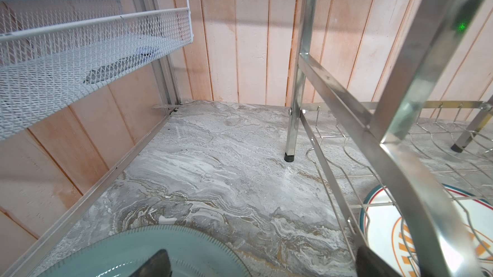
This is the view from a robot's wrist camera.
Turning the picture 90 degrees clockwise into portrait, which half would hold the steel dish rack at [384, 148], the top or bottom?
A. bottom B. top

A

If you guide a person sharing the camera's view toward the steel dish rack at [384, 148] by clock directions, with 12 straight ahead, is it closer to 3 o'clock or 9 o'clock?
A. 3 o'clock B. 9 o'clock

A

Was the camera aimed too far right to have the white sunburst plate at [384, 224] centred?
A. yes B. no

B

